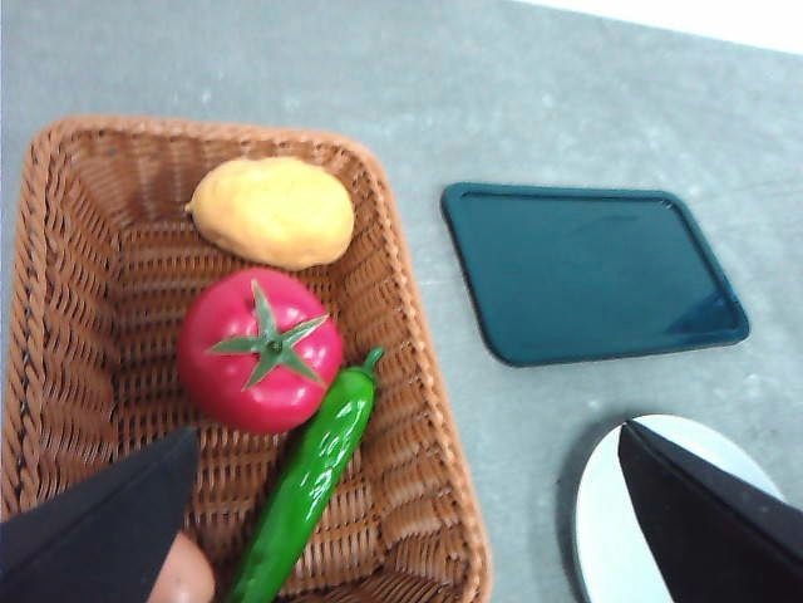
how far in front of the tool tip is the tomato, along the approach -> 0.135 m.
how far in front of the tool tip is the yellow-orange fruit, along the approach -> 0.210 m.
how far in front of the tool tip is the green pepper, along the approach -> 0.128 m.
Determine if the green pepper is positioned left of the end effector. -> Yes.
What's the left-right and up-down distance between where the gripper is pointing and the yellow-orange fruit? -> 0.078 m left; 0.007 m up.
